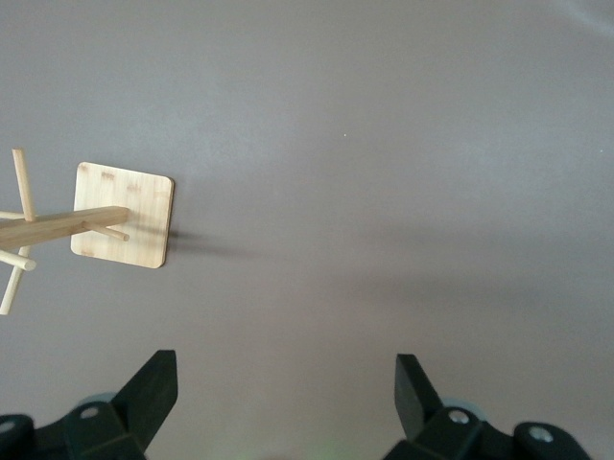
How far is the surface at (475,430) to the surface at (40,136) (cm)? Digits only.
76
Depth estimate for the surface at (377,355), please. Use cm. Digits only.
67
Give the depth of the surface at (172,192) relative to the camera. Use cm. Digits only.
63
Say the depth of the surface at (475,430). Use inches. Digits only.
4
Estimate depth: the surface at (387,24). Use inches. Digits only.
23
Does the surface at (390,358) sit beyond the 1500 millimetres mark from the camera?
no
